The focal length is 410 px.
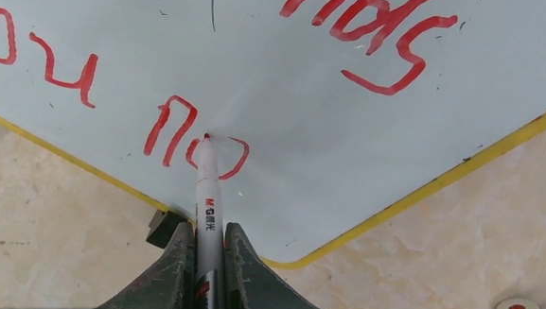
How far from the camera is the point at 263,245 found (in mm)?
240

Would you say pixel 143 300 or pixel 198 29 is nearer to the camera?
pixel 143 300

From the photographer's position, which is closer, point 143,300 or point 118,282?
point 143,300

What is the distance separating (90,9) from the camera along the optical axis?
0.494 ft

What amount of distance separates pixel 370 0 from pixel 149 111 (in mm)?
103

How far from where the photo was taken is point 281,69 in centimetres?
15.2

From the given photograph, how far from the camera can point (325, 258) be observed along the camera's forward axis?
294 mm

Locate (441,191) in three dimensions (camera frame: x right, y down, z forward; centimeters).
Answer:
(12.1, 2.7, 31.0)

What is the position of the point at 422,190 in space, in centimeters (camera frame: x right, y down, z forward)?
(6.2, 1.5, 18.0)

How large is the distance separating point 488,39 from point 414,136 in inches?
1.68

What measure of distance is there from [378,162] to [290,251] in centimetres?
9.0

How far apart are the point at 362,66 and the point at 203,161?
0.069m

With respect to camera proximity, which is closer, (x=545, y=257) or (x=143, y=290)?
(x=143, y=290)

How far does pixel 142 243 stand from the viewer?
0.858 feet

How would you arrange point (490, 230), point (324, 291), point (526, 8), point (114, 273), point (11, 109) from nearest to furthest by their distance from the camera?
1. point (526, 8)
2. point (11, 109)
3. point (114, 273)
4. point (324, 291)
5. point (490, 230)

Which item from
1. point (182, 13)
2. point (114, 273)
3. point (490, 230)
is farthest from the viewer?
point (490, 230)

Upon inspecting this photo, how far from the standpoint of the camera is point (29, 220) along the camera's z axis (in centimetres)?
24.3

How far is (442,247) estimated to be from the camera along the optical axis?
0.315 metres

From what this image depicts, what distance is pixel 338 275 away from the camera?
0.298m

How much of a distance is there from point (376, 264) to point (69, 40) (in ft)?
0.812

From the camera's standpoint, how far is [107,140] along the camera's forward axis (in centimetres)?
20.3

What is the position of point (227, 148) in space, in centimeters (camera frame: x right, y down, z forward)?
(-2.1, -0.3, 18.8)

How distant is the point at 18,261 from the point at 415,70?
253mm
